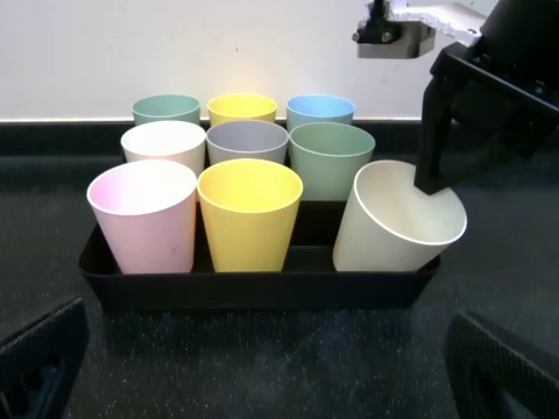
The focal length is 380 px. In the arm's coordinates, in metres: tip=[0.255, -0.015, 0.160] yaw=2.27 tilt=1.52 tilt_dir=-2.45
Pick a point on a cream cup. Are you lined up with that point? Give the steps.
Cream cup: at (383, 234)
Going straight down, the gripper lands: below the image
Gap right in the image ≈ 0.081 m
Gap up in the image ≈ 0.143 m
Image right, in the arm's axes = (cos(yaw), sin(yaw)) = (cos(2.27), sin(2.27)) = (-0.644, 0.765)
Image up, in the arm's axes = (-sin(yaw), cos(yaw)) = (-0.765, -0.644)
Move = gap right × image right + gap up × image up = 0.081 × (-0.644, 0.765) + 0.143 × (-0.765, -0.644) = (-0.162, -0.030) m
Target = tip + move = (0.255, -0.015) + (-0.162, -0.030) = (0.093, -0.045) m
Length of the move = √((-0.162)² + (-0.030)²) = 0.165 m
Lined up (within 0.02 m)? 0.165 ≥ 0.02, so no
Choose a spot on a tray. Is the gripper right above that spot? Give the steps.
Tray: at (233, 285)
Going straight down, the gripper lands: below the image
Gap right in the image ≈ -0.016 m
Gap up in the image ≈ 0.138 m
Image right, in the arm's axes = (cos(yaw), sin(yaw)) = (cos(2.27), sin(2.27)) = (-0.644, 0.765)
Image up, in the arm's axes = (-sin(yaw), cos(yaw)) = (-0.765, -0.644)
Move = gap right × image right + gap up × image up = -0.016 × (-0.644, 0.765) + 0.138 × (-0.765, -0.644) = (-0.095, -0.101) m
Target = tip + move = (0.255, -0.015) + (-0.095, -0.101) = (0.160, -0.116) m
Length of the move = √((-0.095)² + (-0.101)²) = 0.139 m
Lined up (within 0.02 m)? 0.139 ≥ 0.02, so no
